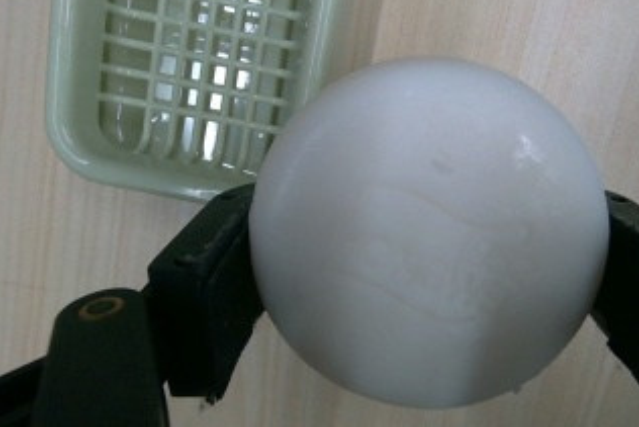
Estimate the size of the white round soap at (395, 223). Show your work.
True size ≈ 6.1 cm
Edges: (258, 185), (597, 279)
Size in the image = sqrt((597 - 258)^2 + (279 - 185)^2) = 352 px
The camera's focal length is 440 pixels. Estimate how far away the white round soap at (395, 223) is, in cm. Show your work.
Depth = focal length * true size / size in the image = 440 * 6.1 / 352 = 7.6 cm
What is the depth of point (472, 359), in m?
0.075
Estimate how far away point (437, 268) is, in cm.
7.2
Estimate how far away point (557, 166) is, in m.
0.071
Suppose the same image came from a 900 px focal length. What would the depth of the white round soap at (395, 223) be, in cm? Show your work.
Depth = focal length * true size / size in the image = 900 * 6.1 / 352 = 15.6 cm
